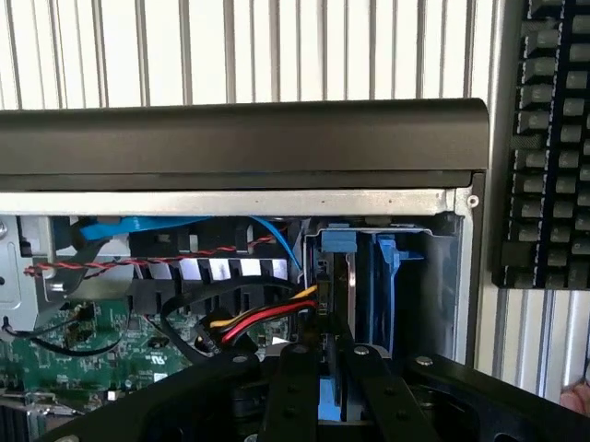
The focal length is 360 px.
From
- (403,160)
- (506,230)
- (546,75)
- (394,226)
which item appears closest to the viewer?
(403,160)

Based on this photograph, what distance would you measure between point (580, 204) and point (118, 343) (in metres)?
0.410

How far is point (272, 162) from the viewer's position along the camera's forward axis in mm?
152

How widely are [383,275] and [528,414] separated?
0.429ft

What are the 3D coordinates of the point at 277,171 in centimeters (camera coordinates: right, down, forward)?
(-0.7, -2.2, 15.3)

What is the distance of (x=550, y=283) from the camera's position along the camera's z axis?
0.944ft

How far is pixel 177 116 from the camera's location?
15.7 centimetres

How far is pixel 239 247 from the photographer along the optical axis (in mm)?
224

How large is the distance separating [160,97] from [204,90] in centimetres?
4.1

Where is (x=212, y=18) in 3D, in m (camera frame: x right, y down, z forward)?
(-0.073, -0.184, 0.320)

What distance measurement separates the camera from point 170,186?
0.520 ft

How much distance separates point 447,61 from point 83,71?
1.077ft

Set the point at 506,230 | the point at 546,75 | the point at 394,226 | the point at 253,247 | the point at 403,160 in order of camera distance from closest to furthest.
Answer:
the point at 403,160
the point at 394,226
the point at 253,247
the point at 546,75
the point at 506,230

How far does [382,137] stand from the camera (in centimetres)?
14.8

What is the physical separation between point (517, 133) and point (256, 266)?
0.232 m

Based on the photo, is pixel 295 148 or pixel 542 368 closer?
pixel 295 148

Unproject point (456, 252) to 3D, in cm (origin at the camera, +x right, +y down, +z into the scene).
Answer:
(7.3, 1.3, 16.4)

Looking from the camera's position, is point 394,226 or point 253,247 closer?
point 394,226

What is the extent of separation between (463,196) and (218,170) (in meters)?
0.102

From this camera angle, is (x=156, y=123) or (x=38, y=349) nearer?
(x=156, y=123)

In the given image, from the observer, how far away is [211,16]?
320mm

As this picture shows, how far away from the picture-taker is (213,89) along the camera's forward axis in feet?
1.077

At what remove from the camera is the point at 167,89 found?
33.1 centimetres
